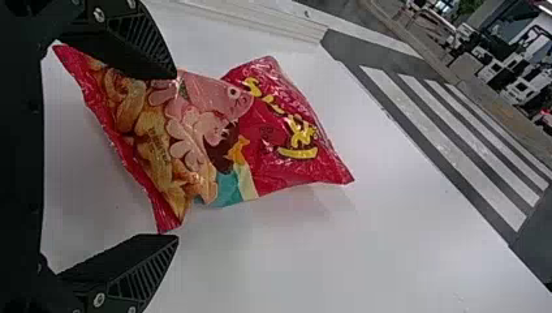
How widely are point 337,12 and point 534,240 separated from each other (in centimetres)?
409.9

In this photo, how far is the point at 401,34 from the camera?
6.184m

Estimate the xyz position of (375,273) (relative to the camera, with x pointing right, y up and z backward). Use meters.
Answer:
(0.096, -0.119, -0.283)

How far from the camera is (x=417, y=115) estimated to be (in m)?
3.153

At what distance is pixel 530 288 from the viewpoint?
15.79 inches

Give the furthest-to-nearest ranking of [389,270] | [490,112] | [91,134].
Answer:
[490,112]
[389,270]
[91,134]

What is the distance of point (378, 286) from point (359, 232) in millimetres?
57

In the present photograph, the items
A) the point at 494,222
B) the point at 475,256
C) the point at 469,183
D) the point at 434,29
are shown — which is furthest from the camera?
the point at 434,29

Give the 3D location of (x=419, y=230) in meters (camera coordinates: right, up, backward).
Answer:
(0.182, -0.098, -0.368)

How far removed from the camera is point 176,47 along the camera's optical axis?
1.265 ft

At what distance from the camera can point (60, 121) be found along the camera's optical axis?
0.230 meters

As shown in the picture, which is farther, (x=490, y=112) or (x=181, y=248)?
(x=490, y=112)

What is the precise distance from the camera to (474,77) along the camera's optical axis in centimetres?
680.0

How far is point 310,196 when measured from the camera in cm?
31.3

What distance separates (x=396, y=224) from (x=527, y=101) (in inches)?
364.56

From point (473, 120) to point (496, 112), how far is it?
1931 mm

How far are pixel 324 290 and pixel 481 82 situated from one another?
8.407 m

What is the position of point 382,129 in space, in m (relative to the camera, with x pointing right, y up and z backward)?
(0.187, 0.047, -0.519)

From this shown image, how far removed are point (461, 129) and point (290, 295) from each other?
4.187 metres

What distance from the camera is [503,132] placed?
4867 mm

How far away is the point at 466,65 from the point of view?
5630 millimetres

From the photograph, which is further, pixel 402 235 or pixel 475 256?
pixel 475 256

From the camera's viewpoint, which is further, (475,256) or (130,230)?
(475,256)
